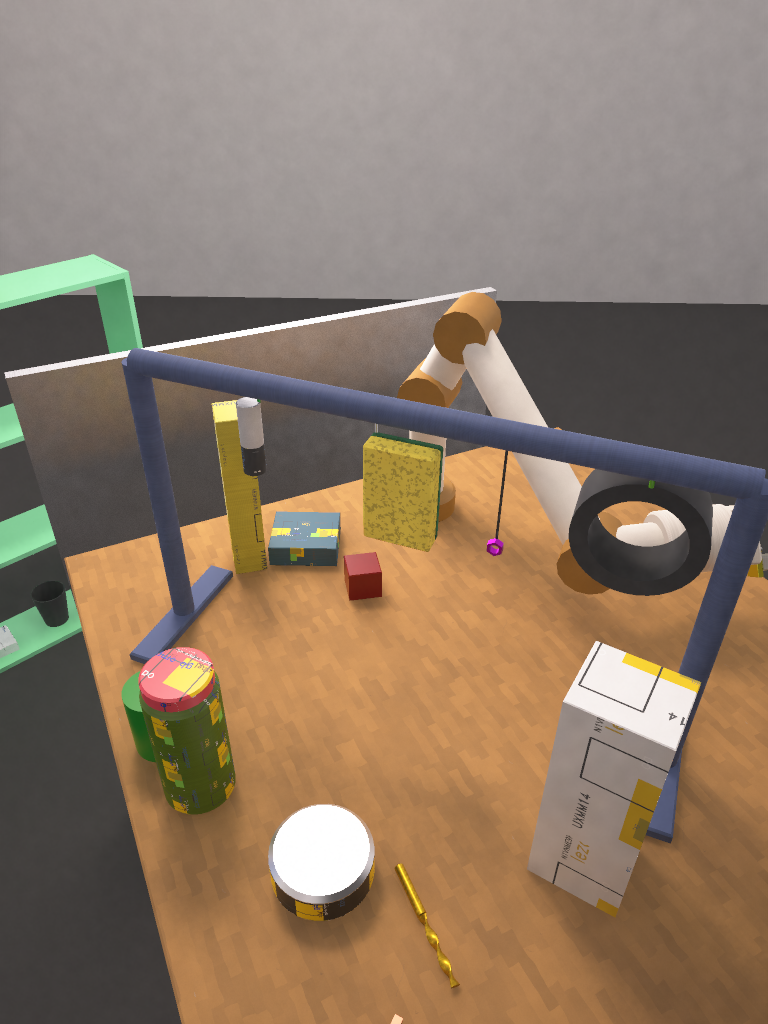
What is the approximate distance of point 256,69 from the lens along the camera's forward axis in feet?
11.18

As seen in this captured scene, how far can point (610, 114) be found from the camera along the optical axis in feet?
11.43

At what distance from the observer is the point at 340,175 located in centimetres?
365.8

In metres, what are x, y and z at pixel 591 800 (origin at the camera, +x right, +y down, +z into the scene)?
(0.148, 0.206, 0.549)

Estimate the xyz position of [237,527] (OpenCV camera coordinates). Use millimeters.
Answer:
(-172, 18, 898)

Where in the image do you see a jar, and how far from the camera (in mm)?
[187,729], 604 mm

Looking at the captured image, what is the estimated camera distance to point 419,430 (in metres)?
0.60

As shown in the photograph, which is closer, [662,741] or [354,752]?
[662,741]

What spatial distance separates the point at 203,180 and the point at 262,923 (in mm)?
3709

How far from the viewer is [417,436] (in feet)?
3.17

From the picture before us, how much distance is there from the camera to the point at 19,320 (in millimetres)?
3739

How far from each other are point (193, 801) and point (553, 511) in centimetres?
45.2

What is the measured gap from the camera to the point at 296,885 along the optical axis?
0.59 m

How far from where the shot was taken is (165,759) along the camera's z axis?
0.63m

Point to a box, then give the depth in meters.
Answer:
(305,539), 0.950 meters

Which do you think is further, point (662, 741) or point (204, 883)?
point (204, 883)

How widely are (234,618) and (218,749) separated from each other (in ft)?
0.82

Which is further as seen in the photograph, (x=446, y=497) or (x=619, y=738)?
(x=446, y=497)

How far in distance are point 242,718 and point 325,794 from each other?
0.12 m
